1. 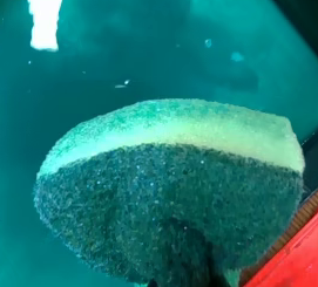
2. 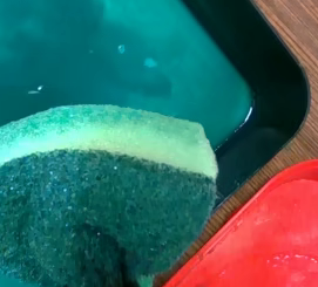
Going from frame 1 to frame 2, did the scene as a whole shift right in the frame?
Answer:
no
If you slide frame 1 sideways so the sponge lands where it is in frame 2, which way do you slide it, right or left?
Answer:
left
